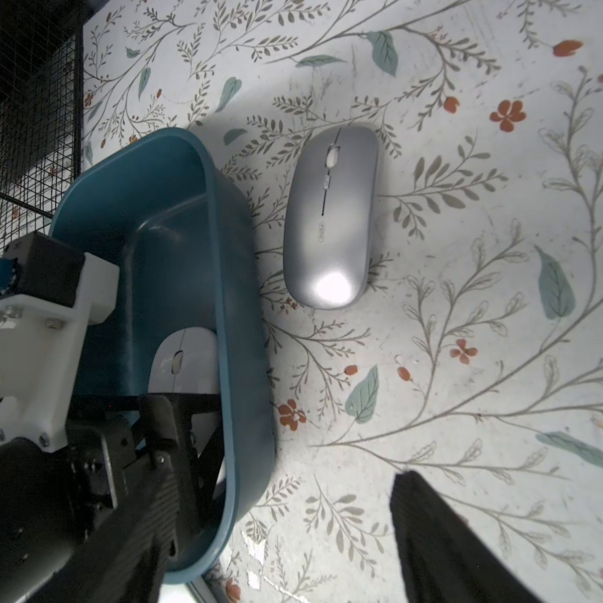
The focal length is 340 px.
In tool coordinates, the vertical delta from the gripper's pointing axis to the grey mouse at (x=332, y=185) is 52 mm up.
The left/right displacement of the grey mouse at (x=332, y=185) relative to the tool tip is 27 mm right.
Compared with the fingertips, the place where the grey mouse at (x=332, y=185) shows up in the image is higher.
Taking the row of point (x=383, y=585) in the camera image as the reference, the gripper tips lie above it.
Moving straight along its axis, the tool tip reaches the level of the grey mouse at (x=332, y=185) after 150 mm.
